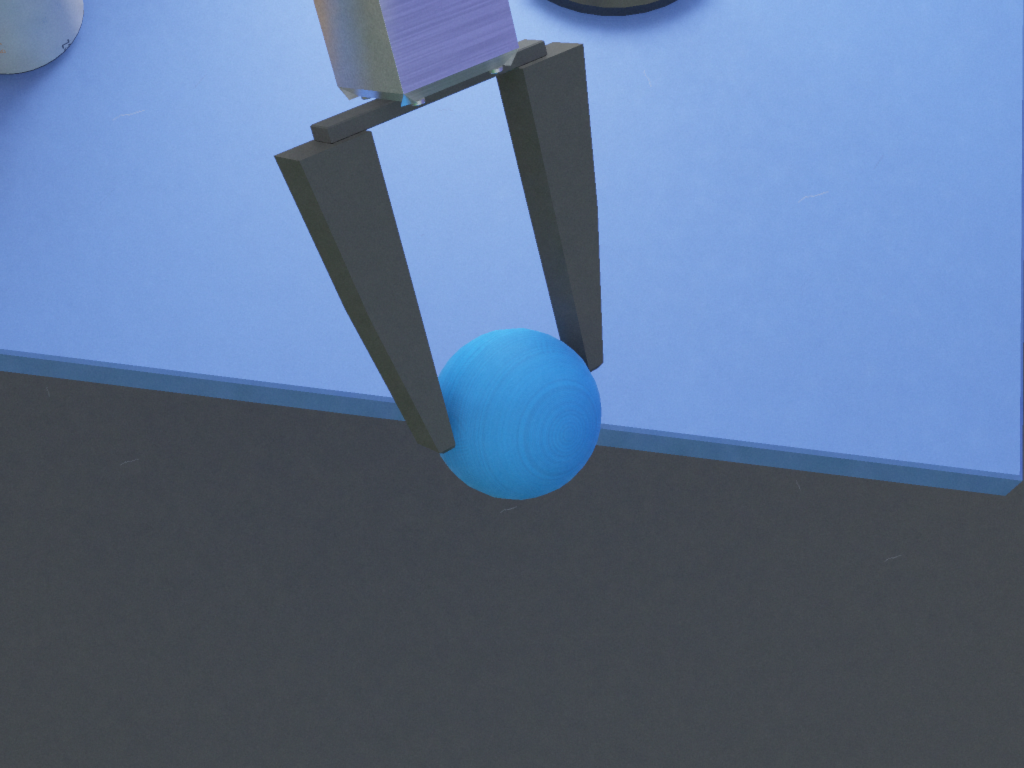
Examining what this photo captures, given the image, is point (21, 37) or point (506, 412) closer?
point (506, 412)

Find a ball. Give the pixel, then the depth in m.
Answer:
(519, 413), 0.551 m

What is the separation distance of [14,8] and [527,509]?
772mm

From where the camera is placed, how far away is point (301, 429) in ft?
4.695

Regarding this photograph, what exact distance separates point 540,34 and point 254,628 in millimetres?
731

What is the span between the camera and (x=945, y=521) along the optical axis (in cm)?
141.0

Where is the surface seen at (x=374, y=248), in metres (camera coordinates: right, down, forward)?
(-0.048, -0.047, 0.520)

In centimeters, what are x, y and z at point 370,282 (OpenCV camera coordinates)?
(-4.9, -3.5, 52.2)

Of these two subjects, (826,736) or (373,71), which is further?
(826,736)

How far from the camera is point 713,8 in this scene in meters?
0.821

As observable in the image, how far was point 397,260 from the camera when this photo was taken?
52.7 centimetres

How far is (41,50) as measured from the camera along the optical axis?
785 millimetres

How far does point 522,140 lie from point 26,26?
1.098 feet

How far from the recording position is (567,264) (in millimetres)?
573

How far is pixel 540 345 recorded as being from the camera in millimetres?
566

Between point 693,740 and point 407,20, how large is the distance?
96.8 centimetres

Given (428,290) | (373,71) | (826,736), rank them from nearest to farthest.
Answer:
(373,71) → (428,290) → (826,736)

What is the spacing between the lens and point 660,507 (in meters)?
1.410
